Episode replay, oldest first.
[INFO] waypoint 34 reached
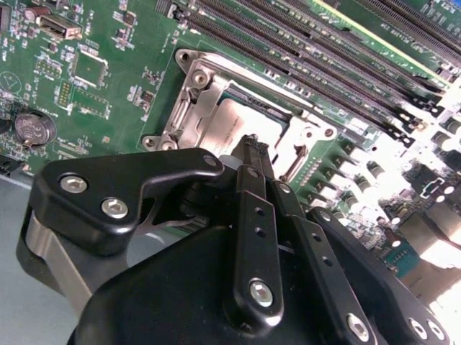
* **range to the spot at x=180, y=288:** 64 mm
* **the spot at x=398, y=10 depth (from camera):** 133 mm
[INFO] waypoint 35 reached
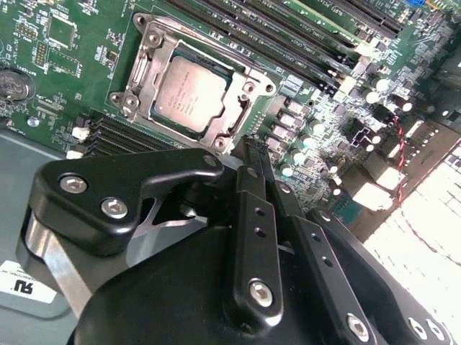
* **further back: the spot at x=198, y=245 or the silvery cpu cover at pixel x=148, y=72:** The silvery cpu cover at pixel x=148, y=72
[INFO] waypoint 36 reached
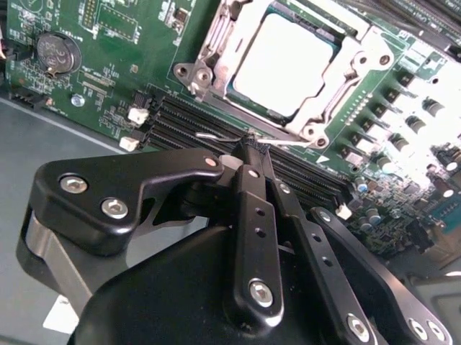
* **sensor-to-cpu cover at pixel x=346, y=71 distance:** 151 mm
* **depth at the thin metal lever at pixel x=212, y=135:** 178 mm
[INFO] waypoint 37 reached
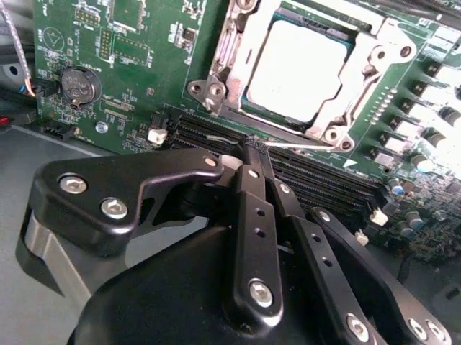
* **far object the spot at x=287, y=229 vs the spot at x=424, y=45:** The spot at x=424, y=45
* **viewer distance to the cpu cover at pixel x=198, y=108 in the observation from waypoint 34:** 159 mm
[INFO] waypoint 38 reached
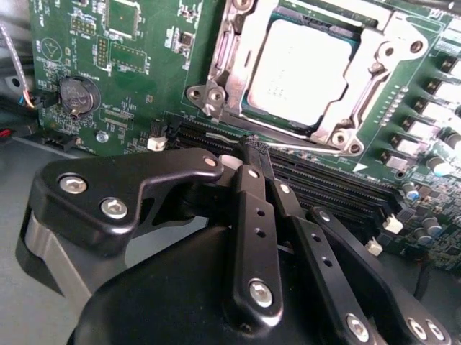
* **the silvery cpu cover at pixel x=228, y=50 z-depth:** 138 mm
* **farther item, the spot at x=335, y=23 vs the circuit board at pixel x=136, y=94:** The circuit board at pixel x=136, y=94
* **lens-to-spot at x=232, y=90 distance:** 146 mm
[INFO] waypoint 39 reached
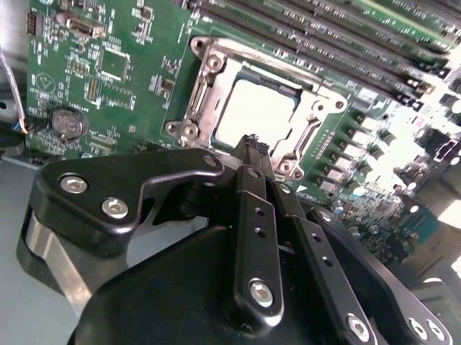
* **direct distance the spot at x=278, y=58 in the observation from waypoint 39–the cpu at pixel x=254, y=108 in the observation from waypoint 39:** 32 mm
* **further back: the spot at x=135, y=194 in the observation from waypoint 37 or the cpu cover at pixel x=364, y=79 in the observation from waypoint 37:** The cpu cover at pixel x=364, y=79 in the observation from waypoint 37
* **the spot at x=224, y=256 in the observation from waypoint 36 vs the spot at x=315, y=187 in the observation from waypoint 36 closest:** The spot at x=224, y=256 in the observation from waypoint 36
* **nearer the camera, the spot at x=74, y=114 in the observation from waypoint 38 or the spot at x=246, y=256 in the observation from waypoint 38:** The spot at x=246, y=256 in the observation from waypoint 38
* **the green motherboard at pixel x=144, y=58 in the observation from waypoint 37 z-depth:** 158 mm
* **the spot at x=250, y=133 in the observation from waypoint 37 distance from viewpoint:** 173 mm
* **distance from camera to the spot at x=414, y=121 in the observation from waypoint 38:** 142 mm
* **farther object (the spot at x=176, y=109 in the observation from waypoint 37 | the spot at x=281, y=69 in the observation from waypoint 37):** The spot at x=176, y=109 in the observation from waypoint 37
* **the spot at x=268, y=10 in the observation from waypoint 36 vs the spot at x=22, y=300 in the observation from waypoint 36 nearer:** The spot at x=22, y=300 in the observation from waypoint 36
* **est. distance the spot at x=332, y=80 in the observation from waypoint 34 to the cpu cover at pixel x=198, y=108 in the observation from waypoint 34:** 75 mm
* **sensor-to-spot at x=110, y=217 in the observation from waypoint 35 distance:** 68 mm
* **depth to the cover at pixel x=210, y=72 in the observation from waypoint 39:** 169 mm
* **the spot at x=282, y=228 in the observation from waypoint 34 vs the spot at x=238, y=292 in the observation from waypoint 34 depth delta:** 42 mm
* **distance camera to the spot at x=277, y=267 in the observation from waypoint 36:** 73 mm
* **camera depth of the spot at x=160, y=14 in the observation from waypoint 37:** 145 mm
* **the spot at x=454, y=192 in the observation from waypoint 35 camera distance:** 170 mm
